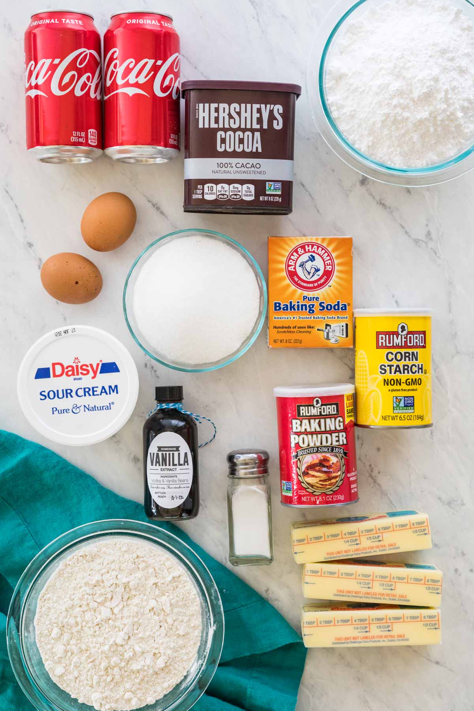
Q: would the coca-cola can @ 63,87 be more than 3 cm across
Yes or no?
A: Yes.
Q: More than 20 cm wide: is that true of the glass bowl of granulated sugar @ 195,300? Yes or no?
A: No.
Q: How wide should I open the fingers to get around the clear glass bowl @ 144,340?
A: 12.3 cm.
